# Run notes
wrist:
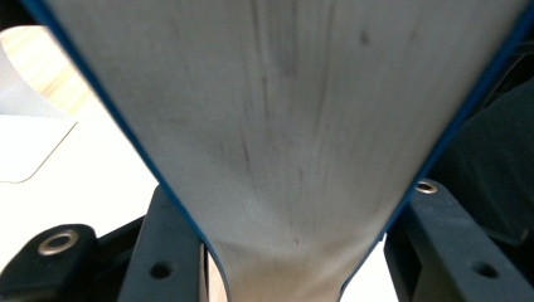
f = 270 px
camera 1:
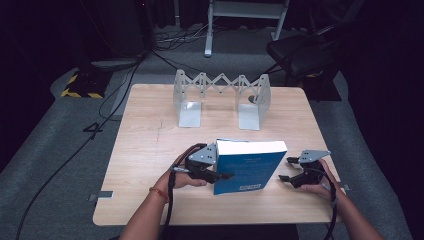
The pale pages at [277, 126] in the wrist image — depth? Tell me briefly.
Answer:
That's 4.5 cm.
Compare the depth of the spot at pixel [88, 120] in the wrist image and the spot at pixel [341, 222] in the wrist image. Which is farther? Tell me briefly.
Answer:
My answer is the spot at pixel [88, 120] in the wrist image.
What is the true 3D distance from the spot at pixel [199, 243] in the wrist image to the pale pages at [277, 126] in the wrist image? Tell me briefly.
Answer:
Roughly 3.4 cm in a straight line.
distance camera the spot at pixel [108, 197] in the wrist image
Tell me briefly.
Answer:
That's 23.5 cm.
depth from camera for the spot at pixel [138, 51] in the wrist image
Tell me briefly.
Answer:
Around 3.6 cm.
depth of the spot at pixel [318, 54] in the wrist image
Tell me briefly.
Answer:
The depth is 3.7 cm.
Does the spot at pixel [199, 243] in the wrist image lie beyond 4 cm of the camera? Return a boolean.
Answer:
true
